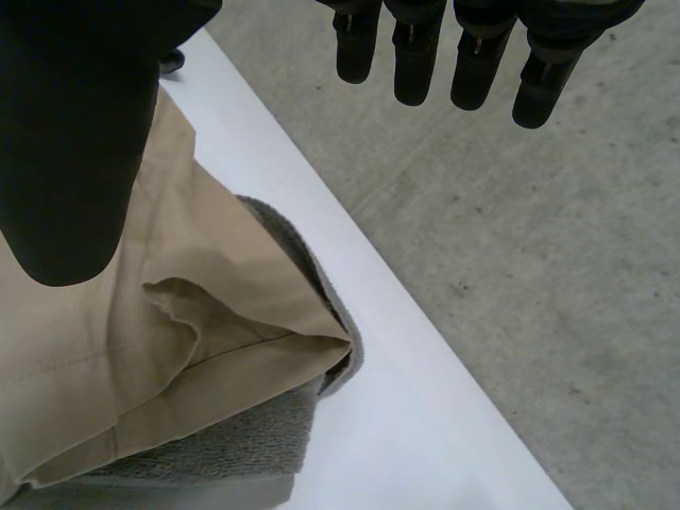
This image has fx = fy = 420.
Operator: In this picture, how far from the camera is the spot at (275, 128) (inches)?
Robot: 30.1
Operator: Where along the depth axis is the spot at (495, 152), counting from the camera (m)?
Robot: 0.598
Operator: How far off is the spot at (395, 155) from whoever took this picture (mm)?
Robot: 676
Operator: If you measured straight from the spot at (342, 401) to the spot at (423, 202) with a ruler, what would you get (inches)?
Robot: 14.3
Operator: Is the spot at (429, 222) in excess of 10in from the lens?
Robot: Yes.
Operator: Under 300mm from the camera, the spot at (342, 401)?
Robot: No.
